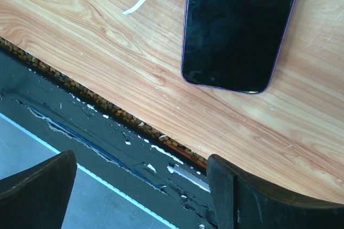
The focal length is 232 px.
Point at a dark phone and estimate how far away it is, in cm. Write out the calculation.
Pixel: (236, 43)
Opposite edges: (183, 40), (280, 47)
Apparent size = √((280 - 183)² + (47 - 40)²) = 97 px
Physical size ≈ 7.0 cm
Depth = focal length · physical size / apparent size = 232 · 7.0 / 97 = 16.7 cm
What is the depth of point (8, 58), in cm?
30.5
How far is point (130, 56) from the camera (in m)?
0.22
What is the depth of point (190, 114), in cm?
23.0
